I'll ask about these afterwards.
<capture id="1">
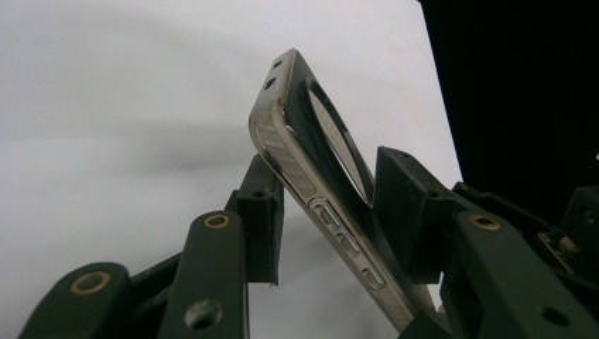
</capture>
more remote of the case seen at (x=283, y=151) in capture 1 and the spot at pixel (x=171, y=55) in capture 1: The spot at pixel (x=171, y=55) in capture 1
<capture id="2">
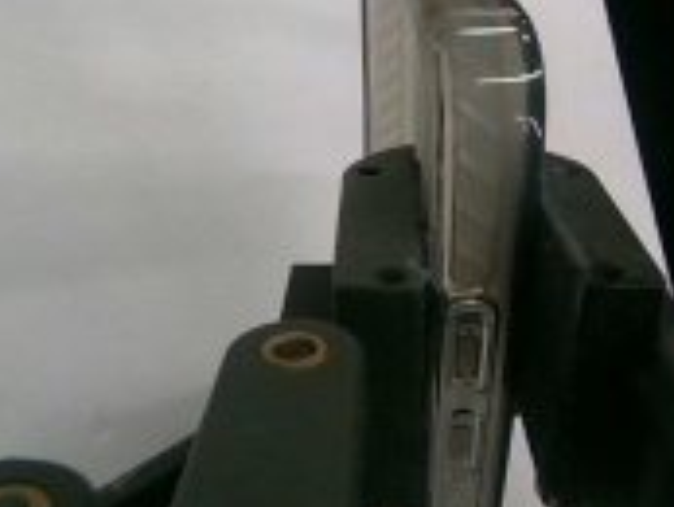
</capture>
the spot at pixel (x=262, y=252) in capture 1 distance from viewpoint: 3.2 inches
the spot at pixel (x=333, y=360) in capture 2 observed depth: 2.8 inches
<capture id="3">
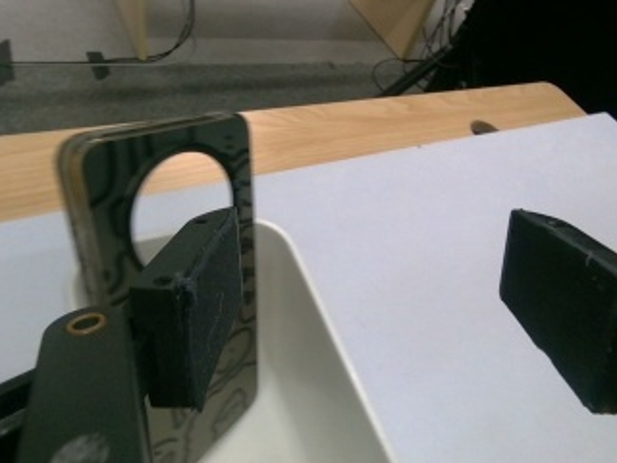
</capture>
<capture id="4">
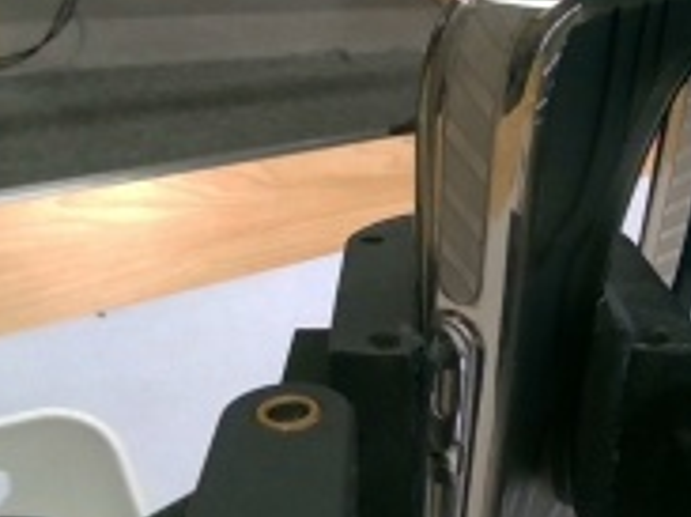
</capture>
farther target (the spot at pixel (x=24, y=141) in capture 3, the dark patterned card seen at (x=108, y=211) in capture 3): The spot at pixel (x=24, y=141) in capture 3
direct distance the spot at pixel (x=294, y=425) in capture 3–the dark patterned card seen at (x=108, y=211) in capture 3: 6.5 inches
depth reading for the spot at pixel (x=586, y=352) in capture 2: 3.0 inches
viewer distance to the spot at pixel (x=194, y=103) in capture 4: 65.1 inches
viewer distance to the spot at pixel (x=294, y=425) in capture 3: 9.4 inches
